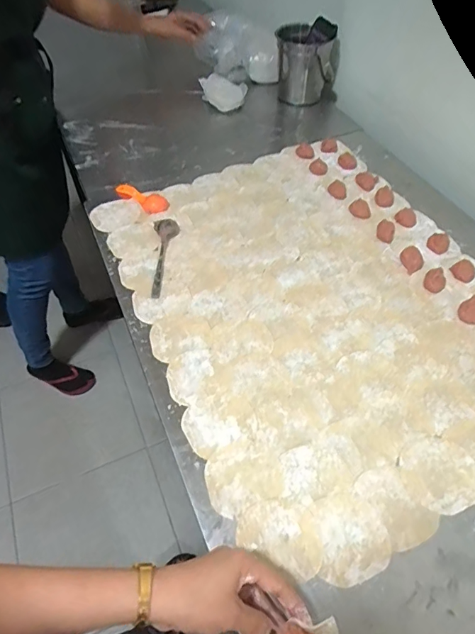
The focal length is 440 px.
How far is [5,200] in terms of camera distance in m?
1.276

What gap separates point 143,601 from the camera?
33.0cm

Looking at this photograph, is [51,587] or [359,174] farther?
[359,174]

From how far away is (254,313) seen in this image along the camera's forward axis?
63.7cm

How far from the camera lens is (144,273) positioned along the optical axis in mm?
688

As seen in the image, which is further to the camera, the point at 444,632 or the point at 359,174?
the point at 359,174

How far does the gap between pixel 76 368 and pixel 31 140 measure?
0.749 meters

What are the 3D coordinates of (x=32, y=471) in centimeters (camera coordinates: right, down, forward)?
(-60.6, 45.9, 131.8)

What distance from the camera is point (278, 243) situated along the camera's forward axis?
0.729 meters

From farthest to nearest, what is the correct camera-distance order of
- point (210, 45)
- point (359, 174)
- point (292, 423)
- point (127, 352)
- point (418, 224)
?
point (127, 352)
point (210, 45)
point (359, 174)
point (418, 224)
point (292, 423)

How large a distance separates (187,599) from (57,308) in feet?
4.379

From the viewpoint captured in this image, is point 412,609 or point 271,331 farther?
point 271,331

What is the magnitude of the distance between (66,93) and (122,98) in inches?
6.24

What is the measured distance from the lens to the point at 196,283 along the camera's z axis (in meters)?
0.675

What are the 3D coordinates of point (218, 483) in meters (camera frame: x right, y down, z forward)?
(-0.021, 0.183, 0.488)

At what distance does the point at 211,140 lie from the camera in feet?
3.035

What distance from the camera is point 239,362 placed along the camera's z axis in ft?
1.926

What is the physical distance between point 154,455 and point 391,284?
36.07 inches

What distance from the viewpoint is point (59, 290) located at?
1.468 metres

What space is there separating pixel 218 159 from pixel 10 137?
496 mm

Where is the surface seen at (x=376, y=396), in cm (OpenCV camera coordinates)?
(17.1, 9.9, 55.0)

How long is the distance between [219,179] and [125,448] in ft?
2.854

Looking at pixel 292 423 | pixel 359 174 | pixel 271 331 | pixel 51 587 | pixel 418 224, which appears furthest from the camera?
pixel 359 174
